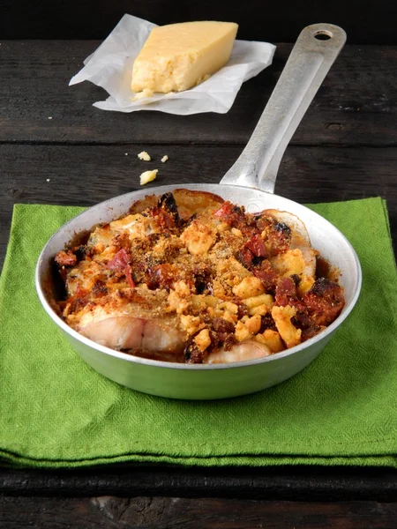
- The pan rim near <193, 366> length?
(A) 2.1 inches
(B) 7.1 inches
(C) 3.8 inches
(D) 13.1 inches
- B
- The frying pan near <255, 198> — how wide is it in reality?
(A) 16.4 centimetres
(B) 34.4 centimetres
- A
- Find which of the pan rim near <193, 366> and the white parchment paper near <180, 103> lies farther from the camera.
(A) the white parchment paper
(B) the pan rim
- A
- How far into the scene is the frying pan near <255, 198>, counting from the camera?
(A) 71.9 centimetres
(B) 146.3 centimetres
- A
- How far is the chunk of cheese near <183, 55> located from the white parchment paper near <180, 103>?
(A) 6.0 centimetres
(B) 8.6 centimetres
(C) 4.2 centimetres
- C
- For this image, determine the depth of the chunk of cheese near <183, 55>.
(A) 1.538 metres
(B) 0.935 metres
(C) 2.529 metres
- B
